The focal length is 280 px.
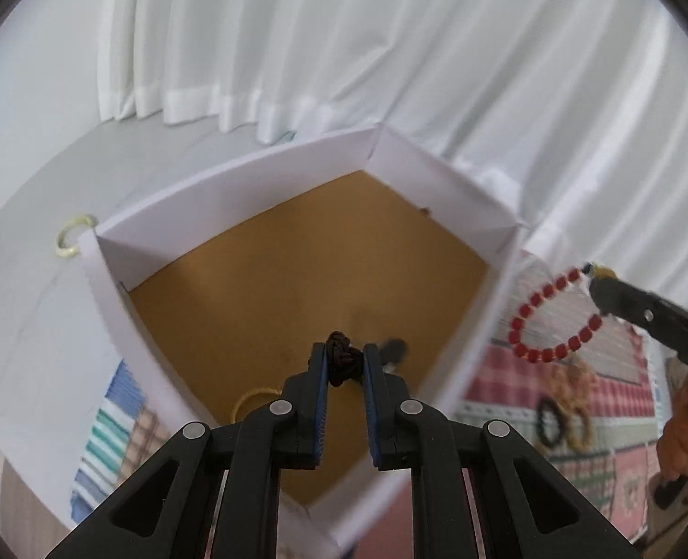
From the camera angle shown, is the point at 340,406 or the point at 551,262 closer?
the point at 340,406

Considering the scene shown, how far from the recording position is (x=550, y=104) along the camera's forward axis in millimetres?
360

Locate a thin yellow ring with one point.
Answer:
[253,400]

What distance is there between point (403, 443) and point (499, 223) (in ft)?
1.39

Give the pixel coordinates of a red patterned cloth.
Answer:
(611, 384)

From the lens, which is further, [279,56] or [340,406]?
[279,56]

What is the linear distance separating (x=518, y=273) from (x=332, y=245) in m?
0.35

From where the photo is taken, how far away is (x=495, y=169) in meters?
0.51

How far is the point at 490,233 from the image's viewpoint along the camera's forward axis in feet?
1.37

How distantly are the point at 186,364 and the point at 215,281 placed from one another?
101mm

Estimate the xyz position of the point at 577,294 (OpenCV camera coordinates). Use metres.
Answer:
(0.536, 0.034, 0.492)

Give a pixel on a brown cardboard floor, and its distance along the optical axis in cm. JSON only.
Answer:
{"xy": [299, 274], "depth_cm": 33.3}

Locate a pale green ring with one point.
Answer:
[70,235]

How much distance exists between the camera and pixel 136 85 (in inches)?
16.85

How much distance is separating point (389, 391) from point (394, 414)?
1.2cm

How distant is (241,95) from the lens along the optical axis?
0.47m

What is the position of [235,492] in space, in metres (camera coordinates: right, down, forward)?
(-0.024, 0.047, 0.047)

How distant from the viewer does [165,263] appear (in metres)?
0.28

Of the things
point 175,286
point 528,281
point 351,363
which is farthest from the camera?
point 528,281

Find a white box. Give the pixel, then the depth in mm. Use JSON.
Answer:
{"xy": [235, 191], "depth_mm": 304}

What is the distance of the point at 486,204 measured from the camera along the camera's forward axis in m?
0.40

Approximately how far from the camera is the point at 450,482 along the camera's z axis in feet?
0.17
